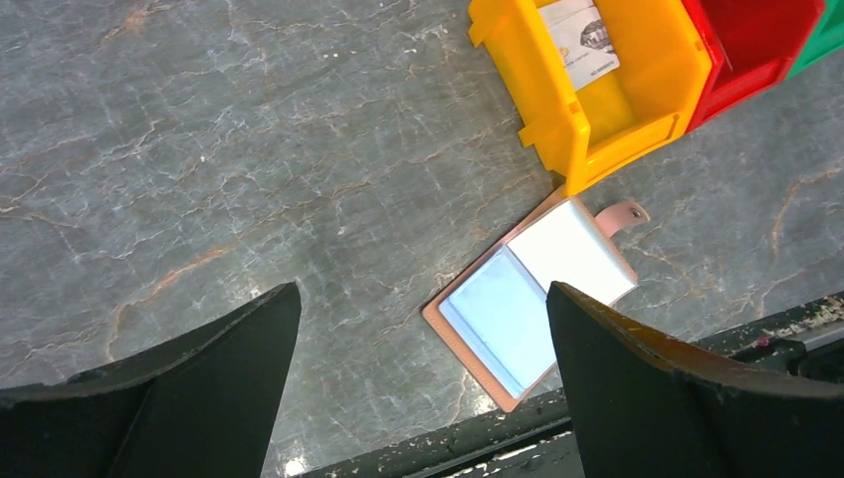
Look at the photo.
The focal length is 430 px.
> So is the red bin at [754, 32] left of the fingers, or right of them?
Right, no doubt.
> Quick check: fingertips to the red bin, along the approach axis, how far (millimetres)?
I'd say 293mm.
